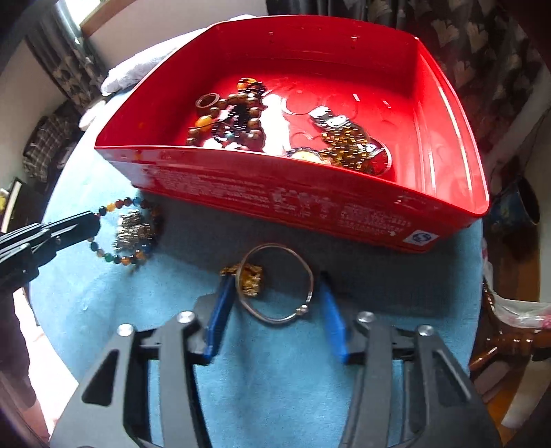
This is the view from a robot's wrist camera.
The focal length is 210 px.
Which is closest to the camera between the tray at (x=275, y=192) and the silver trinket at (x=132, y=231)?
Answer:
The tray
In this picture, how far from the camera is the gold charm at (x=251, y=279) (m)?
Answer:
0.122 m
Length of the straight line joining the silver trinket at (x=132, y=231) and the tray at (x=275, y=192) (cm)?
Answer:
12.7 cm
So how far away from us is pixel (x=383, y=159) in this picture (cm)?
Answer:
13.0 cm
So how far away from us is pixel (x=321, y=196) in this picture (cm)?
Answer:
8.9 cm
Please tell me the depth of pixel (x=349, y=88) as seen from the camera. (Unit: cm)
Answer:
18.1 cm
